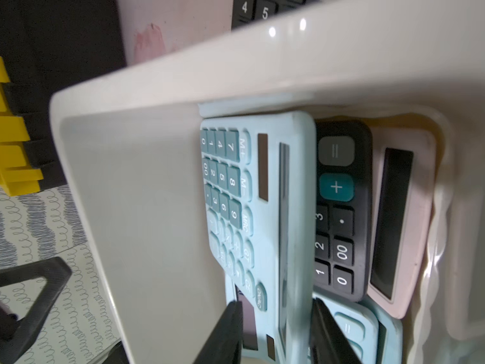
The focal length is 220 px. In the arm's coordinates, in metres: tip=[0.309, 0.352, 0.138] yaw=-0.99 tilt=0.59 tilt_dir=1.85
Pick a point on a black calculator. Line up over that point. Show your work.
Black calculator: at (341, 214)
Going straight down, the gripper lands at: (330, 237)
Gap right in the picture ≈ 0.006 m
Gap up in the picture ≈ 0.019 m
Picture right, in the arm's axes = (cos(yaw), sin(yaw)) = (cos(-0.99), sin(-0.99)) = (0.549, -0.836)
Picture up, in the arm's axes = (-sin(yaw), cos(yaw)) = (0.836, 0.549)
Move = gap right * picture right + gap up * picture up = 0.006 * (0.549, -0.836) + 0.019 * (0.836, 0.549) = (0.019, 0.005) m
Goal = tip + move = (0.309, 0.352) + (0.019, 0.005) = (0.328, 0.357) m
Distance to move = sqrt(0.019^2 + 0.005^2) = 0.01965 m
Lined up already (within 0.02 m)? 0.01965 < 0.02, so yes
